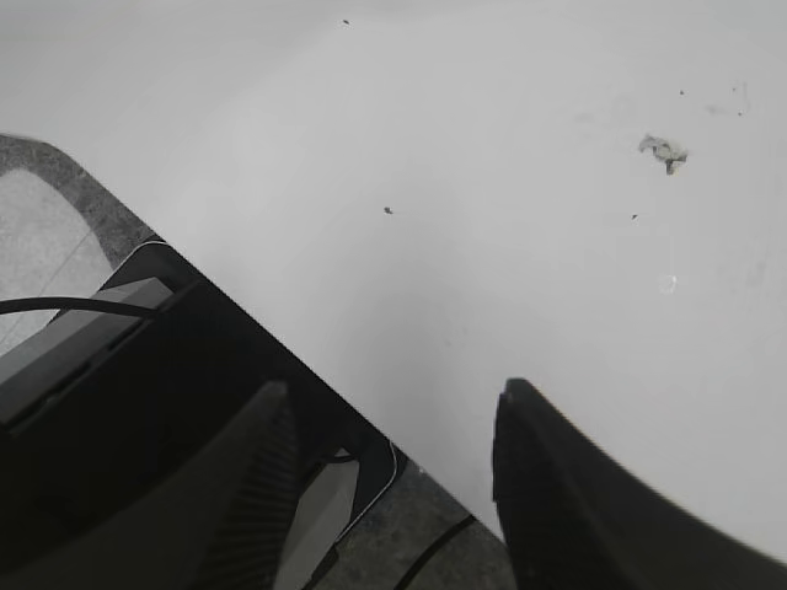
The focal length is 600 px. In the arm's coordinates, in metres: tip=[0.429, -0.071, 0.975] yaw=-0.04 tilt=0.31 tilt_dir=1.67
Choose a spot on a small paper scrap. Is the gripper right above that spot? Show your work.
Small paper scrap: pixel (664, 151)
Going straight down, the gripper lands at: (398, 276)
Error right in the image ≈ 0.134 m
Error up in the image ≈ 0.063 m
Image right, in the arm's axes = (cos(yaw), sin(yaw)) = (cos(-0.04), sin(-0.04)) = (0.999, -0.040)
Image up, in the arm's axes = (-sin(yaw), cos(yaw)) = (0.040, 0.999)
Move = error right × image right + error up × image up = 0.134 × (0.999, -0.040) + 0.063 × (0.040, 0.999) = (0.136, 0.058) m
New position = tip + move = (0.429, -0.071) + (0.136, 0.058) = (0.565, -0.013) m
Distance to move = √(0.136² + 0.058²) = 0.148 m
Lined up (within 0.02 m)? 0.148 ≥ 0.02, so no
